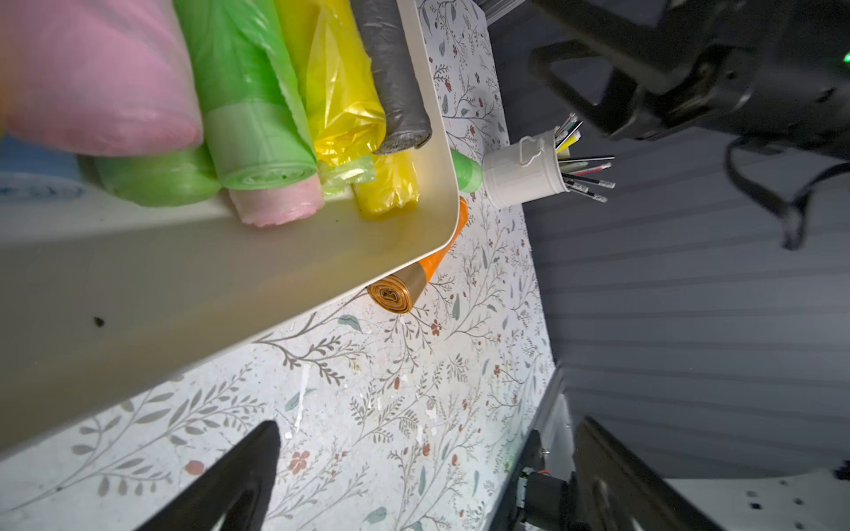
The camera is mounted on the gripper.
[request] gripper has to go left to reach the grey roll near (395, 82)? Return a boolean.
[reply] true
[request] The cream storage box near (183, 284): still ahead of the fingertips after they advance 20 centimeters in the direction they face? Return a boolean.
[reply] false
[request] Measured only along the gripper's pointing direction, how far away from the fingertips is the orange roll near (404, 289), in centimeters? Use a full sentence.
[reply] To be level with the orange roll near (404, 289), the gripper must still advance 14.6 centimeters.
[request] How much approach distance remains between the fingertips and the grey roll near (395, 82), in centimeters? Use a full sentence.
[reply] Along the gripper's pointing direction, the grey roll near (395, 82) lies ahead of the fingertips by 16.3 centimeters.
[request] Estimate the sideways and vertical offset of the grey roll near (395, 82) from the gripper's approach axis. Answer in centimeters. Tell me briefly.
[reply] Shift 1.9 centimeters left and 10.0 centimeters up.
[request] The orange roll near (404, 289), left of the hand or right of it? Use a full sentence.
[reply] The lateral correction needed for the orange roll near (404, 289) is to the left.
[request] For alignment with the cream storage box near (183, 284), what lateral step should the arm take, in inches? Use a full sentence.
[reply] The arm's lateral step to align the jaws with the cream storage box near (183, 284) is 5.2 inches left.
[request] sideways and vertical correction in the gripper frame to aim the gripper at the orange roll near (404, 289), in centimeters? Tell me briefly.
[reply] Move the gripper 1.6 centimeters left and 3.8 centimeters down.
